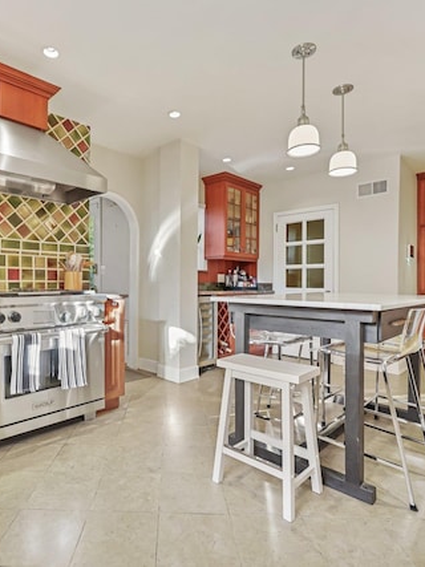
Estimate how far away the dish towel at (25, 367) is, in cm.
221.9
